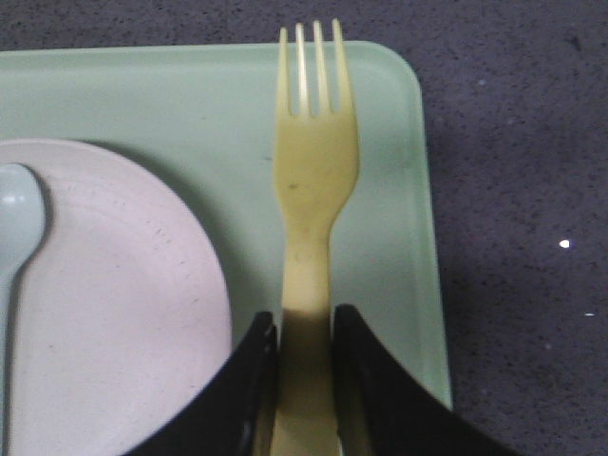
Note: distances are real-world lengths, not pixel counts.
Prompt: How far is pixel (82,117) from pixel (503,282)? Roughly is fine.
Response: It's about 9 inches.

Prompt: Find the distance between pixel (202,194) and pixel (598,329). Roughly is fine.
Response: About 8 inches.

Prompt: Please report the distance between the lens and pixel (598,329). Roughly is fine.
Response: Depth: 9 inches.

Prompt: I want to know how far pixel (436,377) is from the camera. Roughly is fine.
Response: It's about 9 inches away.

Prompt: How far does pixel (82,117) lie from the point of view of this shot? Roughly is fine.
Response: Pixel (82,117) sits about 10 inches away.

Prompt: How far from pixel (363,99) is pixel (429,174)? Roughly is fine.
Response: Somewhere around 2 inches.

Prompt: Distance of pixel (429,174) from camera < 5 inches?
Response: no

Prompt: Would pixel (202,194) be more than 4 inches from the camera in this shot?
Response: yes

